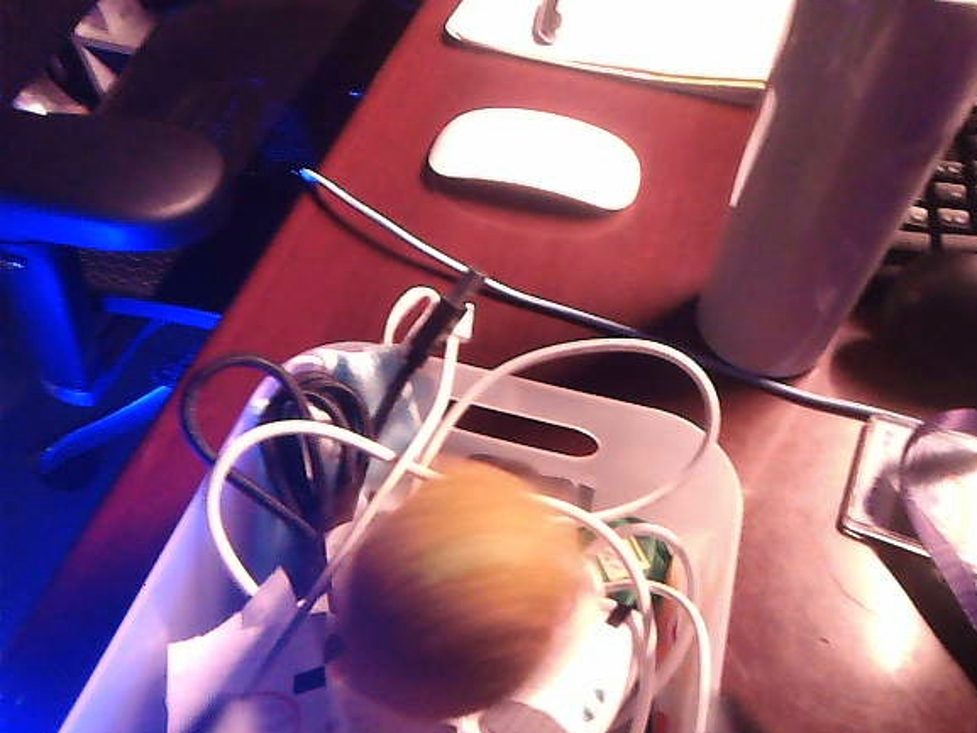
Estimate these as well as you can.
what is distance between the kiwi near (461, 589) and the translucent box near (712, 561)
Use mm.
79mm
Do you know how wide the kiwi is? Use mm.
55mm
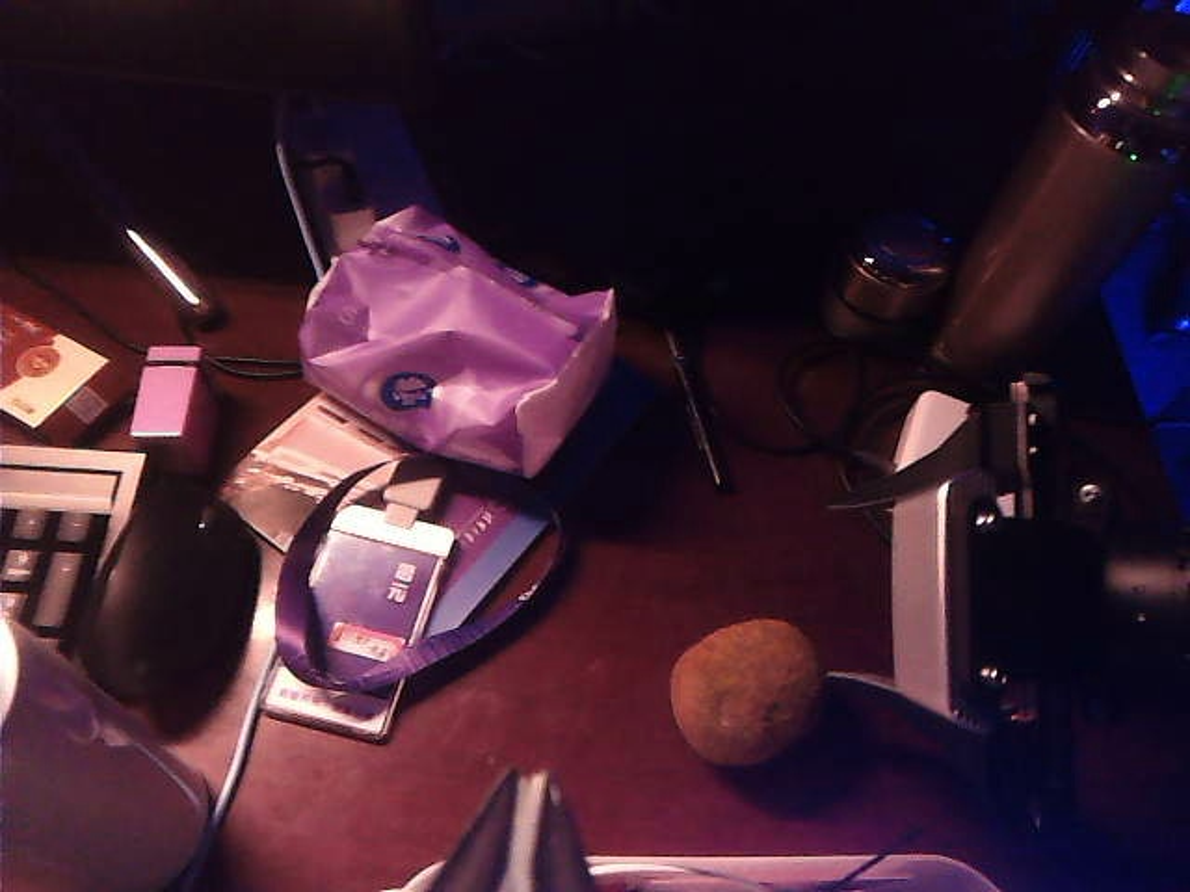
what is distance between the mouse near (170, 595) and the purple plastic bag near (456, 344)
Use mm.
168mm
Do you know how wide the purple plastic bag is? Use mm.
103mm
